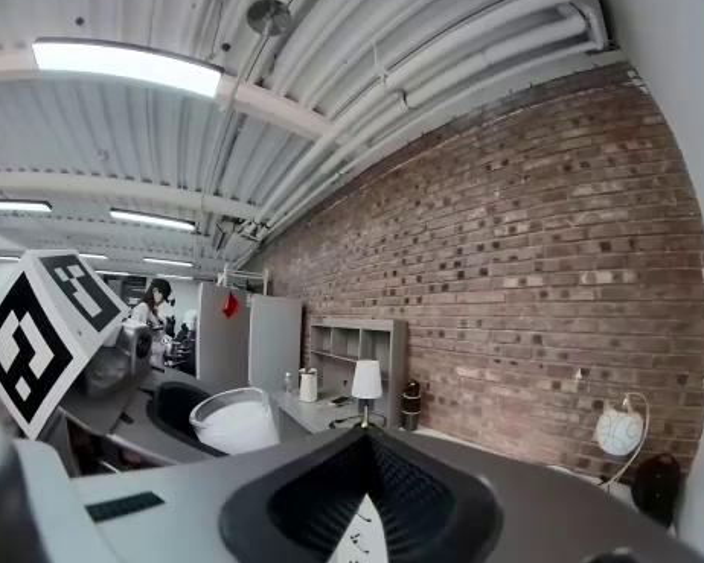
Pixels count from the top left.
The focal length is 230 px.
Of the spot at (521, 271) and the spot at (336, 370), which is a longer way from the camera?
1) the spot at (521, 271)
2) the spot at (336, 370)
2

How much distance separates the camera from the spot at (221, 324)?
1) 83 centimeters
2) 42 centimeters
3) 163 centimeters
3

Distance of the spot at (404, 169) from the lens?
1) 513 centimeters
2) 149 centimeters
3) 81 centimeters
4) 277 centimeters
2

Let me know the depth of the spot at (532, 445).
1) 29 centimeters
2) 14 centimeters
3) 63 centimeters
3

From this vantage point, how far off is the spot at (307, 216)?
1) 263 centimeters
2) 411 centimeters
1

